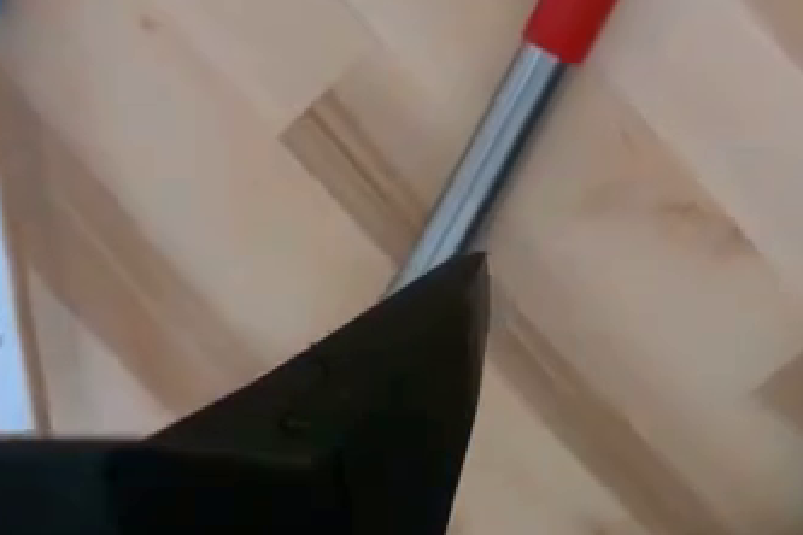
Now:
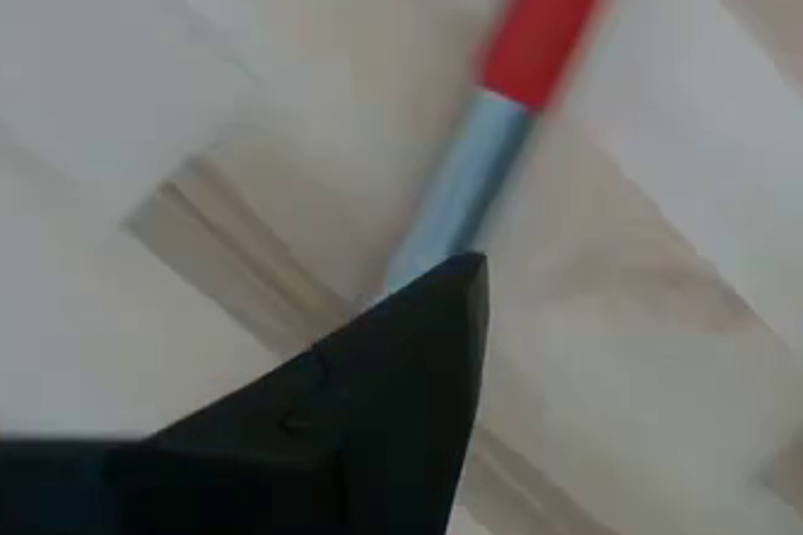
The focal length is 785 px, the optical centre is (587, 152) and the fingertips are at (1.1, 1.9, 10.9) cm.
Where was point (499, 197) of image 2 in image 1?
[538, 130]
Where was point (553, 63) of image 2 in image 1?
[588, 26]
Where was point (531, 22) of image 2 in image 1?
out of view
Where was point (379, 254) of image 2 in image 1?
[451, 168]
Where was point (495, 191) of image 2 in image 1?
[534, 124]
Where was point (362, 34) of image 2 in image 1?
[448, 2]
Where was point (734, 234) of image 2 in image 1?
[737, 179]
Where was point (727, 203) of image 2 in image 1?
[731, 152]
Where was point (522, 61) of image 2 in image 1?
[557, 22]
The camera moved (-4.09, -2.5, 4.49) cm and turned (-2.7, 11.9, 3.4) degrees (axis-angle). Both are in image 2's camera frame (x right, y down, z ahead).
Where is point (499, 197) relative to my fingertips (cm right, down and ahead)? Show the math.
Same point in image 1: (538, 130)
Lens distortion: small
With the camera's turn undone = (538, 130) rotated by (2.7, -11.9, -3.4) degrees = (367, 99)
Disparity in x = 367 - 499 = -132 px
Pixels from centre = 367 - 587 = -220 px
Depth = (focal length * move right - pixels from centre * move ahead) / disparity = (785 * (-4.09) - (-220) * 4.49) / (-132) = (-3210.65 - (-987.8)) / (-132) = -2222.85 / (-132) = 16.8 cm
Right of the camera = (x - centre x) * depth / focal length = (499 - 587) * 16.8 / 785 = -1.9 cm
Down from the camera = (y - centre y) * depth / focal length = (197 - 152) * 16.8 / 785 = 1.0 cm
Offset = (right, down, depth) - fingertips = (-1.9, 1.0, 16.8) - (1.1, 1.9, 10.9) = (-3.0, -0.9, 5.9) cm
Between the fingers? no
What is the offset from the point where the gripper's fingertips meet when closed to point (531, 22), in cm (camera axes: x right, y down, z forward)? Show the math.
Same point in image 1: out of view, so can't triangulate
Depth: about 16.1 cm
Right of the camera = (x - centre x) * depth / focal length = (531 - 587) * 16.1 / 785 = -1.1 cm
Down from the camera = (y - centre y) * depth / focal length = (22 - 152) * 16.1 / 785 = -2.7 cm
Offset = (right, down, depth) - fingertips = (-1.1, -2.7, 16.1) - (1.1, 1.9, 10.9) = (-2.2, -4.6, 5.2) cm
Between the fingers? no
